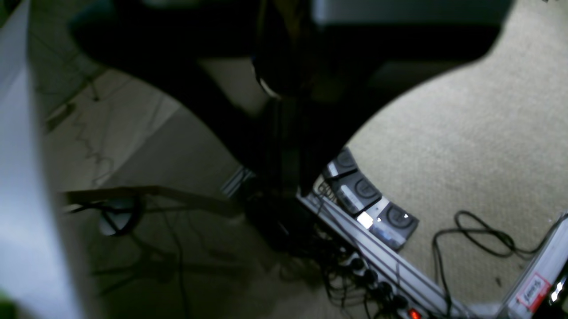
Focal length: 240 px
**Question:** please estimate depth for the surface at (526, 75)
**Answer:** Maybe 29.1 inches.

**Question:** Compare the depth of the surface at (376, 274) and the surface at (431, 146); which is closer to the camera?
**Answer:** The surface at (376, 274) is closest.

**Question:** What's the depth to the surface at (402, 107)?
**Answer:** Maybe 33.1 inches.

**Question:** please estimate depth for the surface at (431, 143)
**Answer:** 29.8 inches, roughly.

